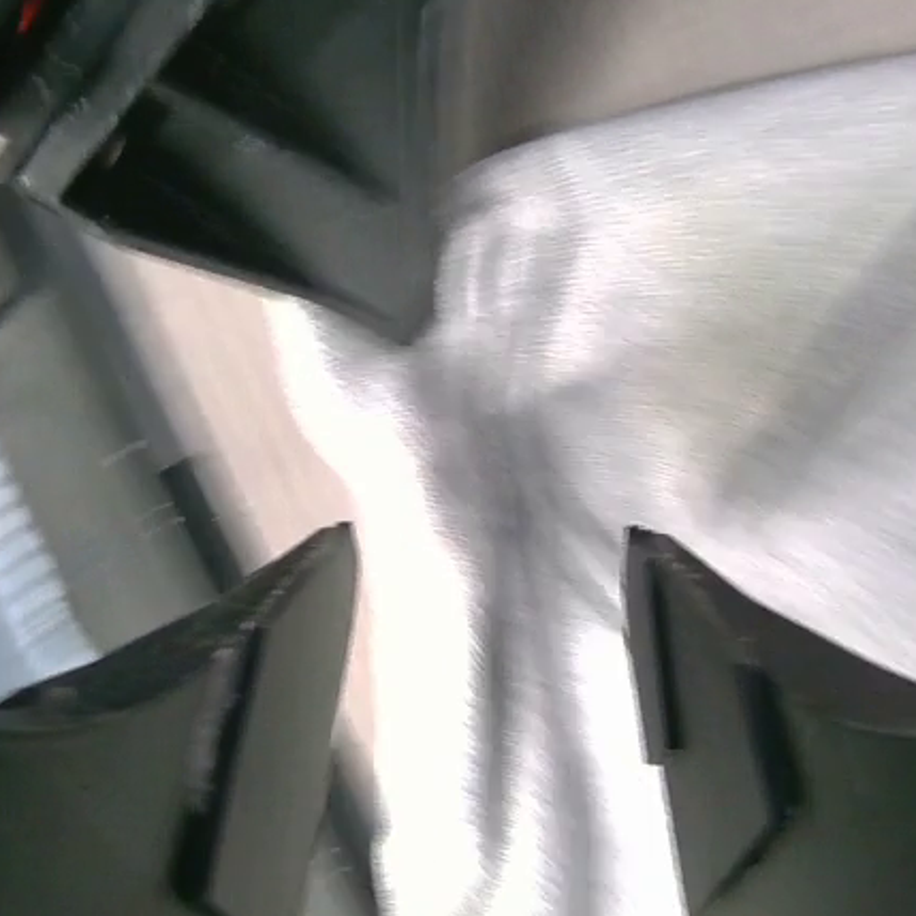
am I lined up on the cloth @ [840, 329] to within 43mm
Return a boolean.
False

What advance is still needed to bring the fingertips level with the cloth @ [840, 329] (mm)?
Approximately 27mm.

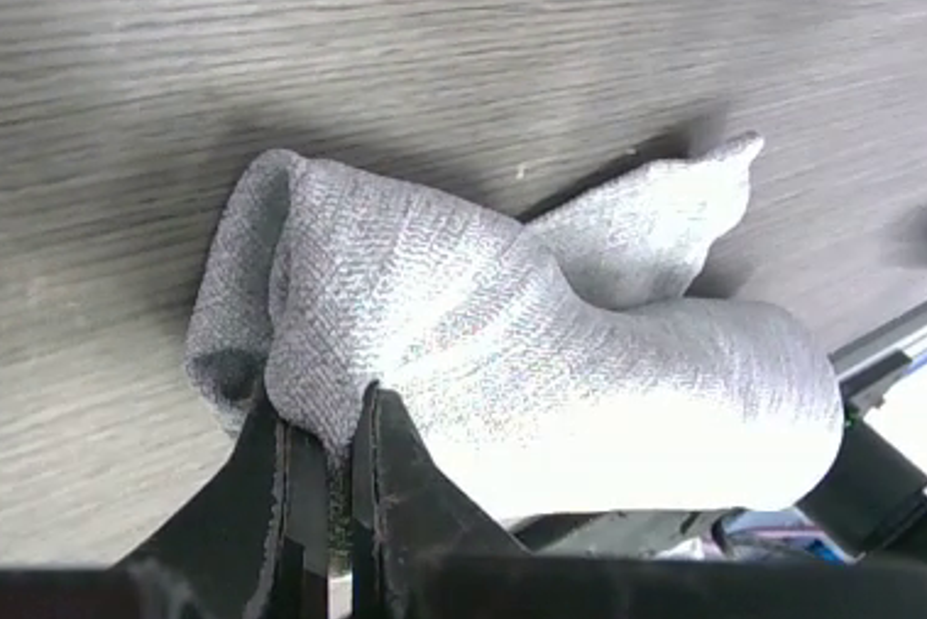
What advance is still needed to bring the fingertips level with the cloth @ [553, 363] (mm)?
Approximately 15mm.

